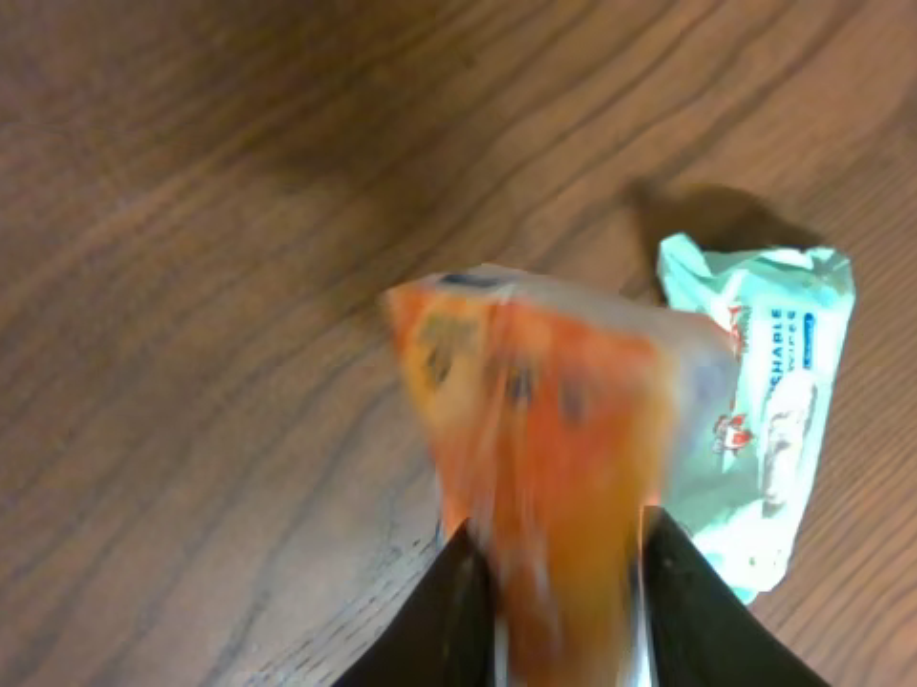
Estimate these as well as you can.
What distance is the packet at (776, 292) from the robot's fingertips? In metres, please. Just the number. 0.120
